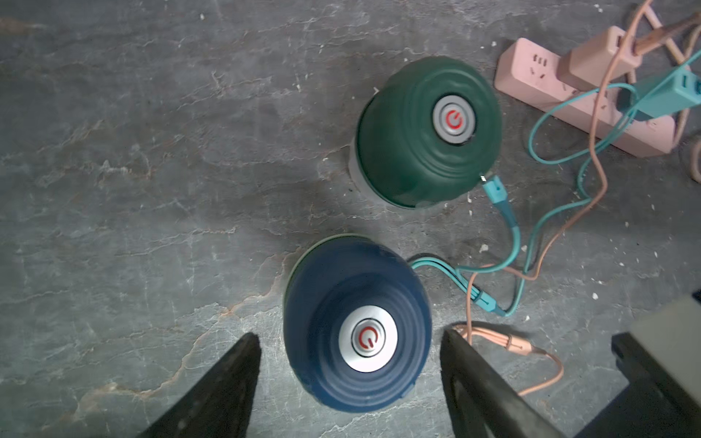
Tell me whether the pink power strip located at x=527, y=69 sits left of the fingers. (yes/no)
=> no
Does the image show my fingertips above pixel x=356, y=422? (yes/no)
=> yes
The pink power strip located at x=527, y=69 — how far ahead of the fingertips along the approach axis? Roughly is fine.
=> approx. 23 centimetres
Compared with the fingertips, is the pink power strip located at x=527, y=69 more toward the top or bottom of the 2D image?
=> top
